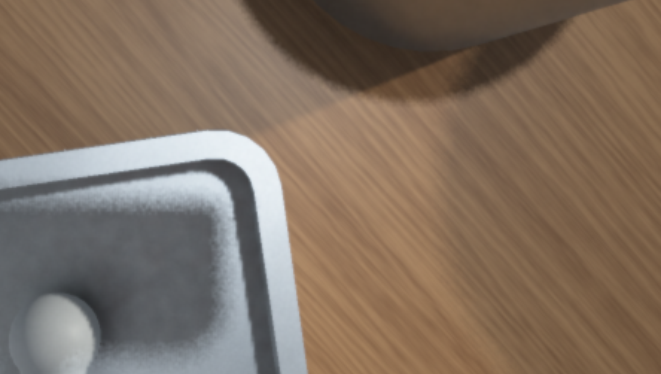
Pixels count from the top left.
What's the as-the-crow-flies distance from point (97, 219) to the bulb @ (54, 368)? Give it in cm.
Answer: 4.0 cm
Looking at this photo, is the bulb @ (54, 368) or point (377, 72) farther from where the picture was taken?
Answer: Point (377, 72)
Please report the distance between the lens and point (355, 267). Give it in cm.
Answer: 19.6 cm
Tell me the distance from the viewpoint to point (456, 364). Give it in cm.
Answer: 20.3 cm
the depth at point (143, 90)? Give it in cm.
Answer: 18.2 cm
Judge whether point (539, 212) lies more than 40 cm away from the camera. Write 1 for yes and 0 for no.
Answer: 0
